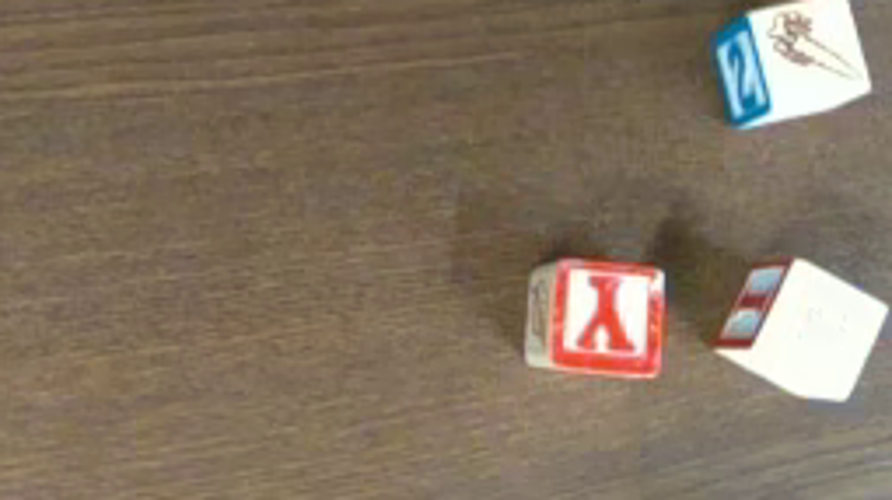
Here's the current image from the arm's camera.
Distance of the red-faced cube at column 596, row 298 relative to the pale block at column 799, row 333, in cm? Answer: Looks like 6 centimetres.
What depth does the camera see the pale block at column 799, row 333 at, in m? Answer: Roughly 0.32 metres from the viewpoint.
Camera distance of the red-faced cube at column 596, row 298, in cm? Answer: Around 31 centimetres.
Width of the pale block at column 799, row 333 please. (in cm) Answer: 4 centimetres wide.
